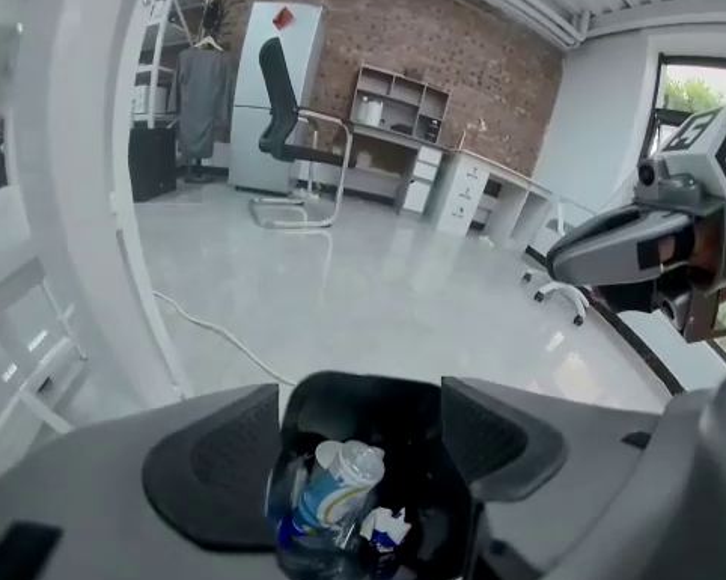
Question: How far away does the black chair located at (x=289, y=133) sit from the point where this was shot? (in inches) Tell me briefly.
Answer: The distance from the camera to the black chair located at (x=289, y=133) is 37.8 in.

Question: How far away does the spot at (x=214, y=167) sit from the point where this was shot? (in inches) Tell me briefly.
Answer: The distance from the camera to the spot at (x=214, y=167) is 78.5 in.

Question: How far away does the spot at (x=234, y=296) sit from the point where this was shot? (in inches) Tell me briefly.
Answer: The distance from the camera to the spot at (x=234, y=296) is 27.6 in.

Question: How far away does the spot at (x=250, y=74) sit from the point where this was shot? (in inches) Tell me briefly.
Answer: The distance from the camera to the spot at (x=250, y=74) is 44.9 in.

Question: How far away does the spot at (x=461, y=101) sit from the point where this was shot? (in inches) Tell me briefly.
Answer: The distance from the camera to the spot at (x=461, y=101) is 70.5 in.

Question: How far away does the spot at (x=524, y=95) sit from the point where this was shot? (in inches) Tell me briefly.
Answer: The distance from the camera to the spot at (x=524, y=95) is 66.8 in.

